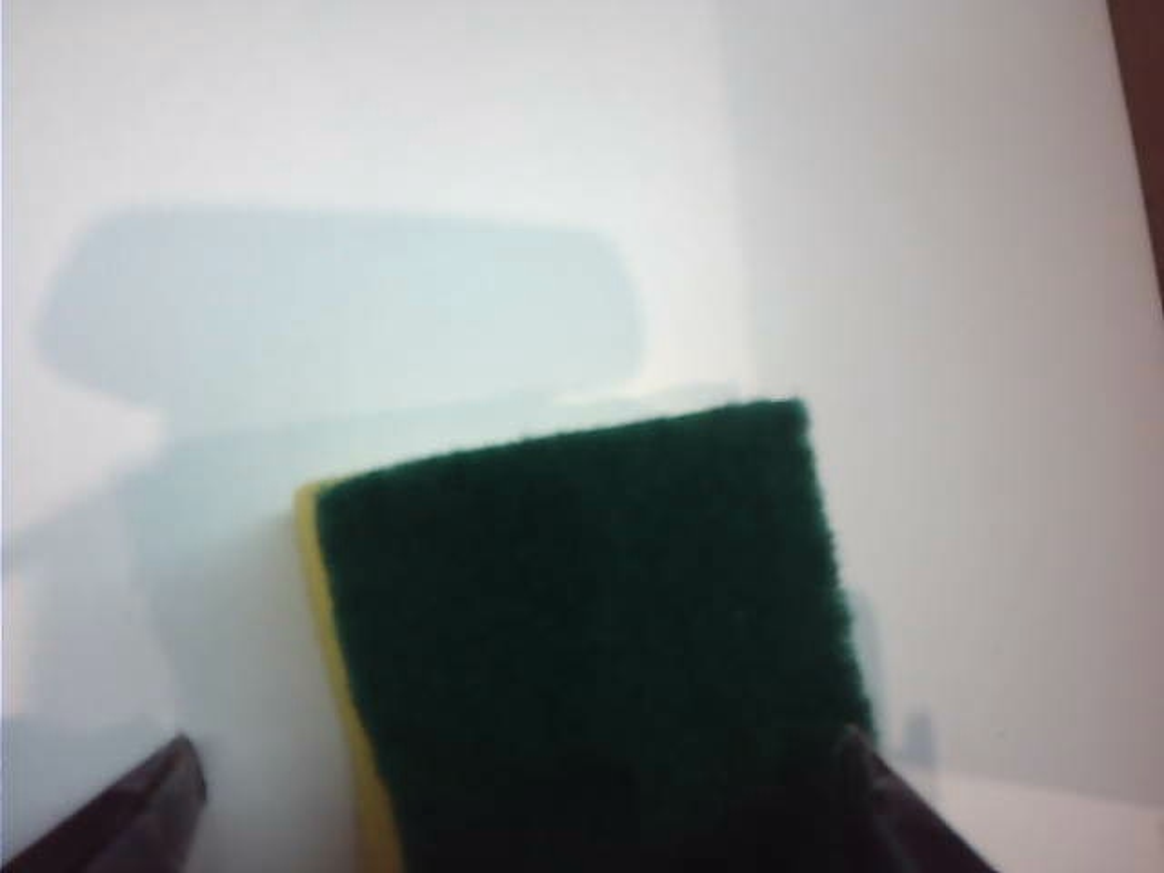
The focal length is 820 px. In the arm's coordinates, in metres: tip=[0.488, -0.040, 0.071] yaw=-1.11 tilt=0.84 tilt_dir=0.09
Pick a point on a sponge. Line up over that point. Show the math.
Sponge: pixel (582, 637)
Going straight down, the gripper lands at: (516, 769)
Error right in the image: about 0.007 m
Error up in the image: about 0.014 m
Image right, in the arm's axes = (cos(yaw), sin(yaw)) = (cos(-1.11), sin(-1.11)) = (0.445, -0.896)
Image up, in the arm's axes = (-sin(yaw), cos(yaw)) = (0.896, 0.445)
Move = error right * image right + error up * image up = 0.007 * (0.445, -0.896) + 0.014 * (0.896, 0.445) = (0.016, 0.000) m
Target = tip + move = (0.488, -0.040) + (0.016, 0.000) = (0.504, -0.040) m
Distance to move = sqrt(0.016^2 + 0.000^2) = 0.016 m
Already lined up (within 0.02 m)? 0.016 < 0.02, so yes
